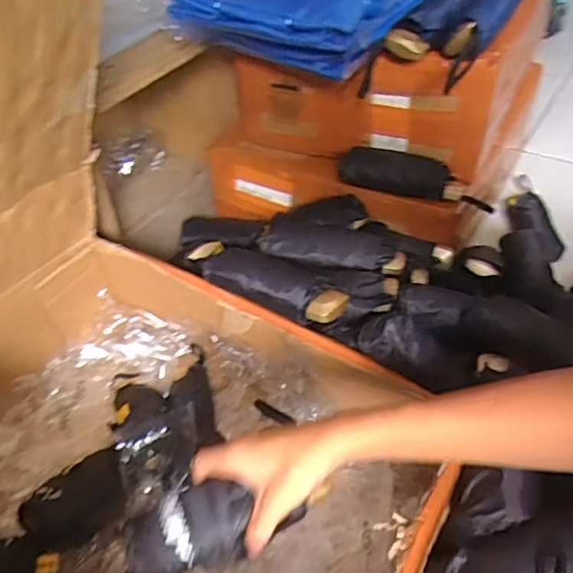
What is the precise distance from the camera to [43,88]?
1.694 ft

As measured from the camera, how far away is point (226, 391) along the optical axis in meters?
0.789

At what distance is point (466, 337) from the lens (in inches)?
23.16

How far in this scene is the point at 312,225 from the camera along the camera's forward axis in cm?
75.8

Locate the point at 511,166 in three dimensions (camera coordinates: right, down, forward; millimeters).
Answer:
(430, -229, 1118)

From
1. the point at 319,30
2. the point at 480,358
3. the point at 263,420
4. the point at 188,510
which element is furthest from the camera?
the point at 263,420

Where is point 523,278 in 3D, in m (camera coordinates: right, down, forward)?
(0.336, -0.011, 0.831)

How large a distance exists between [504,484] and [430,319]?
0.195 metres

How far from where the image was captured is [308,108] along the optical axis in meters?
0.820

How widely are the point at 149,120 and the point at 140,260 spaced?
1.612 ft

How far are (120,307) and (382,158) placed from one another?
0.424 metres

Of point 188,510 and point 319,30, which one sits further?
point 319,30

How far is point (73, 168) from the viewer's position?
2.177 ft

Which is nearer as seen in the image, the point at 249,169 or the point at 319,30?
the point at 319,30

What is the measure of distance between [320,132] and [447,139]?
6.95 inches

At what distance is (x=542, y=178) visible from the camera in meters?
1.089

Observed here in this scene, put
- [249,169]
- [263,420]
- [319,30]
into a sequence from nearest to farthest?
1. [319,30]
2. [263,420]
3. [249,169]

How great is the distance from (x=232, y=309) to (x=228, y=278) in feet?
0.133

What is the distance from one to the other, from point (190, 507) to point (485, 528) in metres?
0.236

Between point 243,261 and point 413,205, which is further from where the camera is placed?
point 413,205

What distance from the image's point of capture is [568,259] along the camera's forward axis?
0.926m

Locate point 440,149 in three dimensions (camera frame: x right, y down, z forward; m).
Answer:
(0.213, -0.190, 0.812)

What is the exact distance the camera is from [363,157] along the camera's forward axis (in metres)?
0.809
